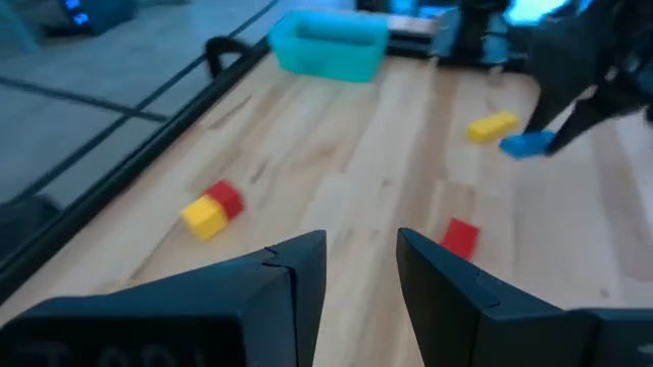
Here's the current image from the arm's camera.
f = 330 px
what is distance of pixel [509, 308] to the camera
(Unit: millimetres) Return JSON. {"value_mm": 57}
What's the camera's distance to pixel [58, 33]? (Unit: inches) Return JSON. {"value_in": 114.7}
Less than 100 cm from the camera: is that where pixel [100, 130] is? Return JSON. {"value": false}
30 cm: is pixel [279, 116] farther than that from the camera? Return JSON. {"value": true}
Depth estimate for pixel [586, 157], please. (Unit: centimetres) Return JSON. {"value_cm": 42.1}
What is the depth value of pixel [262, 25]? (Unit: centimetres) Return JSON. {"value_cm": 289.9}
